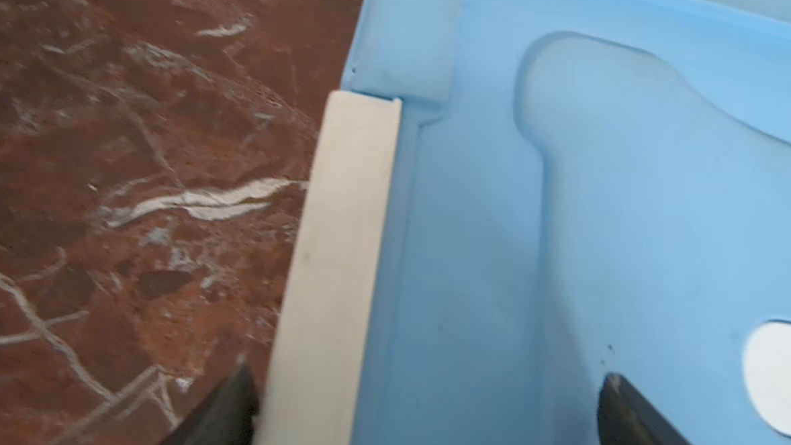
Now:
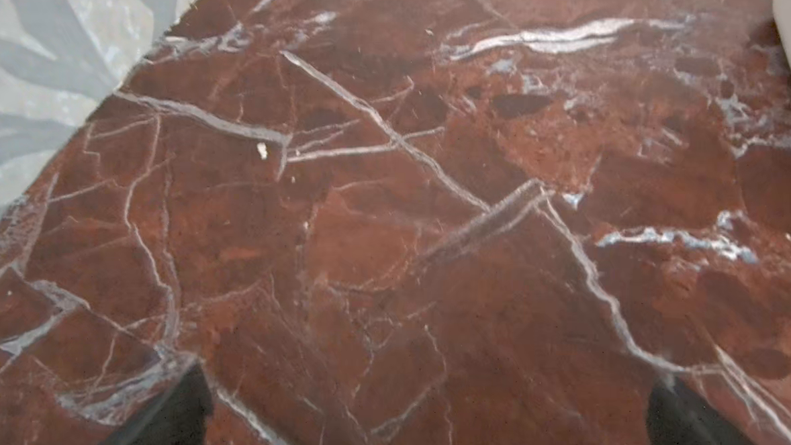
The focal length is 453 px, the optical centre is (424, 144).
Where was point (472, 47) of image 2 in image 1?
[132, 211]
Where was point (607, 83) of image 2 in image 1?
[245, 258]
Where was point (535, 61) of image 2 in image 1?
[189, 230]
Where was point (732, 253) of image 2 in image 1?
hidden
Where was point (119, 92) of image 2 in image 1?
out of view
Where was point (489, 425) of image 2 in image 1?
out of view
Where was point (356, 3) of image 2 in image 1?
[17, 140]
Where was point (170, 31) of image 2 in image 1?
out of view
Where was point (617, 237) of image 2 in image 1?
hidden
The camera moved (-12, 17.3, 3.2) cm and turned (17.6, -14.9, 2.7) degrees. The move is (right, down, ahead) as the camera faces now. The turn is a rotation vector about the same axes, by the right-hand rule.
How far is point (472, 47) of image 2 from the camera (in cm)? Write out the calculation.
Match in image 1: (132, 211)
Lens distortion: small
Corrected for the turn = (132, 211) rotated by (-17.6, 14.9, -2.7) degrees = (266, 358)
Disparity in y = 358 − 47 = 311 px
Pixels from centre = 358 − 144 = 214 px
Depth = (focal length × move down − pixels from centre × move ahead) / disparity = (453 × 17.3 − 214 × 3.2) / 311 = (7836.9 − 684.8) / 311 = 7152.1 / 311 = 23.0 cm
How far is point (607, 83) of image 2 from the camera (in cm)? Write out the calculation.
Match in image 1: (245, 258)
Lens distortion: small
Corrected for the turn = (245, 258) rotated by (-17.6, 14.9, -2.7) degrees = (366, 417)
Disparity in y = 417 − 83 = 334 px
Pixels from centre = 417 − 144 = 273 px
Depth = (focal length × move down − pixels from centre × move ahead) / disparity = (453 × 17.3 − 273 × 3.2) / 334 = (7836.9 − 873.6) / 334 = 6963.3 / 334 = 20.8 cm
